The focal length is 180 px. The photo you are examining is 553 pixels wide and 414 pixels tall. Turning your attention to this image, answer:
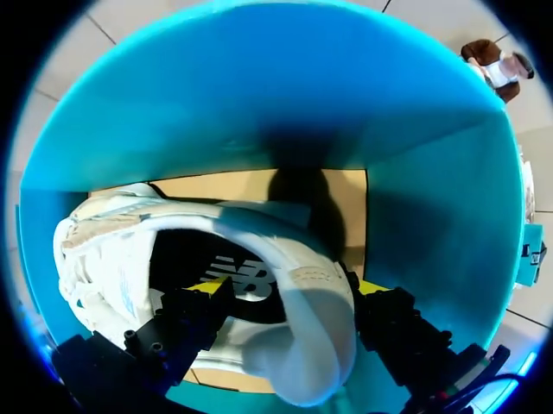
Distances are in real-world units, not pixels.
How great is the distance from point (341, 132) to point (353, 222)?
98 millimetres

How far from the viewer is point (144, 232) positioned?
2.25 inches

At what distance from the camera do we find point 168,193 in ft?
0.474

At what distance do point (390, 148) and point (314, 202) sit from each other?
0.254ft

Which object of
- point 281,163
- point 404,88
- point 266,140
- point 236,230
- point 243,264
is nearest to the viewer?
point 404,88

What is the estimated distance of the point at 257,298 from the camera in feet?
0.355

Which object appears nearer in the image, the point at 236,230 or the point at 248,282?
the point at 236,230

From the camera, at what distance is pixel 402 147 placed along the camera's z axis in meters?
0.088

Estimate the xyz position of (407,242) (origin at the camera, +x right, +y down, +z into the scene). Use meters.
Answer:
(0.076, 0.020, 0.098)

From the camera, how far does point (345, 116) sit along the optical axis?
6.0cm

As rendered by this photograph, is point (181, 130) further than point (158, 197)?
No

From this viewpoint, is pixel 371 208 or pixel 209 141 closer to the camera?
pixel 209 141

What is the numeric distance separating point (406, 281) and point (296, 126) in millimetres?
113

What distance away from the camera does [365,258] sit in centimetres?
15.6

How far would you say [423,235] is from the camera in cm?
8.2

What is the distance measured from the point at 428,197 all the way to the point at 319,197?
0.295 feet

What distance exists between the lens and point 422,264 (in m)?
0.082

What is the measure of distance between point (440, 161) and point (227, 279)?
0.136 m

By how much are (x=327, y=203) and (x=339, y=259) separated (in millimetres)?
51

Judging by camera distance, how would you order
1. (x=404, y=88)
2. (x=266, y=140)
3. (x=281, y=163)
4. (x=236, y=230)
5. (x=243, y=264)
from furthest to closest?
(x=281, y=163), (x=243, y=264), (x=266, y=140), (x=236, y=230), (x=404, y=88)

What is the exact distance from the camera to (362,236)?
15.6cm

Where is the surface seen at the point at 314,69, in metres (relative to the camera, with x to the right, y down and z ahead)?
(0.006, -0.035, 0.034)

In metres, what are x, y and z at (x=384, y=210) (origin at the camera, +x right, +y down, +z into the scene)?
(0.074, -0.001, 0.126)
